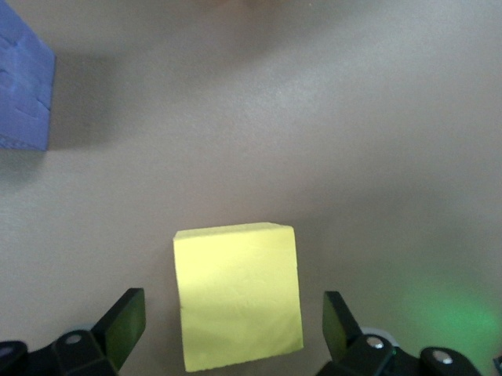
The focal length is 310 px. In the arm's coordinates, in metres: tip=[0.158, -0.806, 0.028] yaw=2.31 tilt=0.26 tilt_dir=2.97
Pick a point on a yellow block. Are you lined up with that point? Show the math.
Yellow block: at (236, 270)
Going straight down, the gripper lands at: (234, 306)
Offset right in the picture ~ -0.002 m
Offset up in the picture ~ 0.023 m
Picture right, in the arm's axes = (cos(yaw), sin(yaw)) = (cos(2.31), sin(2.31)) = (-0.674, 0.739)
Picture up, in the arm's axes = (-sin(yaw), cos(yaw)) = (-0.739, -0.674)
Move = offset right * picture right + offset up * picture up = -0.002 * (-0.674, 0.739) + 0.023 * (-0.739, -0.674) = (-0.016, -0.017) m
Goal = tip + move = (0.158, -0.806) + (-0.016, -0.017) = (0.142, -0.823) m
Length of the move = sqrt((-0.016)**2 + (-0.017)**2) = 0.023 m
Lined up (within 0.02 m)? 0.023 >= 0.02, so no
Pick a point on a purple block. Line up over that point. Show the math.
Purple block: at (27, 60)
Going straight down, the gripper lands at: (234, 306)
Offset right in the picture ~ -0.109 m
Offset up in the picture ~ 0.133 m
Picture right, in the arm's axes = (cos(yaw), sin(yaw)) = (cos(2.31), sin(2.31)) = (-0.674, 0.739)
Picture up, in the arm's axes = (-sin(yaw), cos(yaw)) = (-0.739, -0.674)
Move = offset right * picture right + offset up * picture up = -0.109 * (-0.674, 0.739) + 0.133 * (-0.739, -0.674) = (-0.025, -0.170) m
Goal = tip + move = (0.158, -0.806) + (-0.025, -0.170) = (0.133, -0.976) m
Length of the move = sqrt((-0.025)**2 + (-0.170)**2) = 0.172 m
Already lined up (within 0.02 m)? 0.172 >= 0.02, so no
